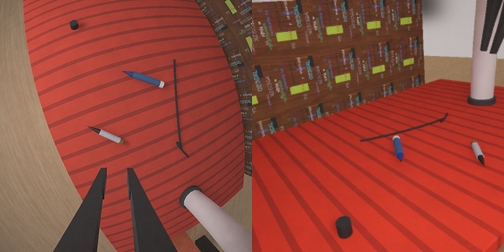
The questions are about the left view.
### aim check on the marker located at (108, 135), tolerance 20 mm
no

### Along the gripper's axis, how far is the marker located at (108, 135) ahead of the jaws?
8 in or so.

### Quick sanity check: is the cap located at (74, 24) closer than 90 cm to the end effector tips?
yes

